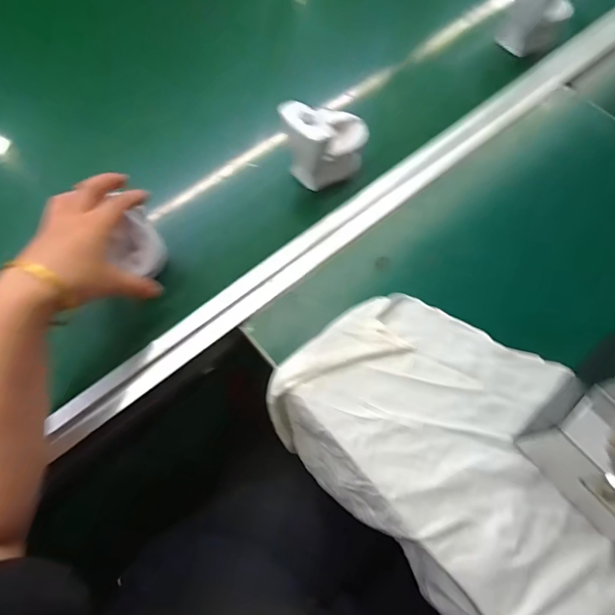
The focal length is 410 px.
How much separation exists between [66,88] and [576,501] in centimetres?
158.4

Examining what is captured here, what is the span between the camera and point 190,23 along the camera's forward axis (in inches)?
56.63

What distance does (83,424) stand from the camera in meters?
0.387

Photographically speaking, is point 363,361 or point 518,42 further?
point 518,42

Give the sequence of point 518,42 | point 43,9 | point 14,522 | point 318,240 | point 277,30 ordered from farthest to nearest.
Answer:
point 277,30, point 43,9, point 518,42, point 318,240, point 14,522

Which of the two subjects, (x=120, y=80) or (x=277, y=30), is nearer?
(x=120, y=80)

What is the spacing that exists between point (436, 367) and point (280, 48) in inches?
66.93

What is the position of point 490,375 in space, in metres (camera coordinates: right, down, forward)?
(0.192, 0.071, 0.425)

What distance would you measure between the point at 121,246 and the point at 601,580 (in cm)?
53.3

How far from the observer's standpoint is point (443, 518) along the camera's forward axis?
0.366m

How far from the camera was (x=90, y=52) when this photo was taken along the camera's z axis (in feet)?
4.129

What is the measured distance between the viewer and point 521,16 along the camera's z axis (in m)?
0.600

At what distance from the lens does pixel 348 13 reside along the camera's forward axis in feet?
5.199

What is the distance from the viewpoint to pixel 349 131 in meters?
0.493

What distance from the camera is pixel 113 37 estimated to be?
129.0 centimetres

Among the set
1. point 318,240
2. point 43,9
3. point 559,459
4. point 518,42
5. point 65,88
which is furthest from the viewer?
point 65,88

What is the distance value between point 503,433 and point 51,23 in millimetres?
1477

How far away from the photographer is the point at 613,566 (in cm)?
35.4

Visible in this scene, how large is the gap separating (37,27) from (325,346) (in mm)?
1292

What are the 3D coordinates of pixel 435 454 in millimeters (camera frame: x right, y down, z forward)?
(122, 140, 386)

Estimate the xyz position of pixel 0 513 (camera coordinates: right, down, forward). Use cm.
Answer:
(-25.1, 16.8, 33.2)

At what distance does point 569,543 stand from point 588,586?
0.033 metres

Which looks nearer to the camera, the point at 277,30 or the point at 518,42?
the point at 518,42
